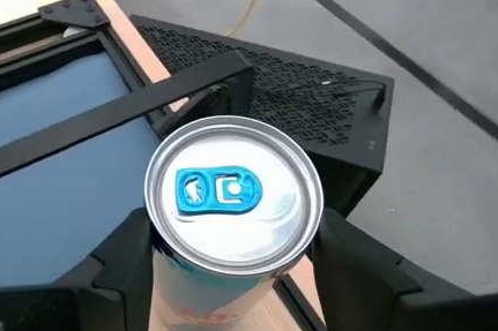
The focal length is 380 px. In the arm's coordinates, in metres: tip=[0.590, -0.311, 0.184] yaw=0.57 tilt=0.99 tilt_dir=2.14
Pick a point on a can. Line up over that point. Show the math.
Can: at (235, 190)
Going straight down, the gripper lands at: (238, 229)
Offset right in the image: about -0.001 m
Offset up in the image: about 0.009 m
Image right, in the arm's axes = (cos(yaw), sin(yaw)) = (cos(0.57), sin(0.57)) = (0.842, 0.540)
Image up, in the arm's axes = (-sin(yaw), cos(yaw)) = (-0.540, 0.842)
Move = offset right * image right + offset up * image up = -0.001 * (0.842, 0.540) + 0.009 * (-0.540, 0.842) = (-0.006, 0.007) m
New position = tip + move = (0.590, -0.311) + (-0.006, 0.007) = (0.584, -0.304) m
Length of the move = sqrt((-0.006)^2 + 0.007^2) = 0.009 m
Lined up before the move (within 0.02 m)? 0.009 < 0.02, so yes
